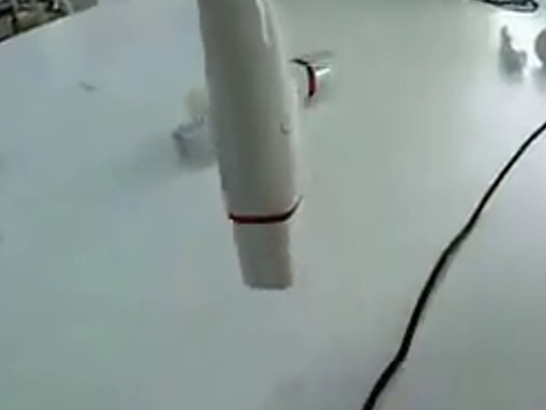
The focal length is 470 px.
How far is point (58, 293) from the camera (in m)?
0.29
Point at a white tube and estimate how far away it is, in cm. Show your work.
Position in the image: (245, 63)
Edges: (210, 106), (291, 96)
Apparent size = sqrt((291 - 210)^2 + (106 - 96)^2) = 82 px
True size: about 2.8 cm
Distance = focal length * true size / apparent size = 470 * 2.8 / 82 = 16.0 cm
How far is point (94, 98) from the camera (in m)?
0.55
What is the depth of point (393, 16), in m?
0.74
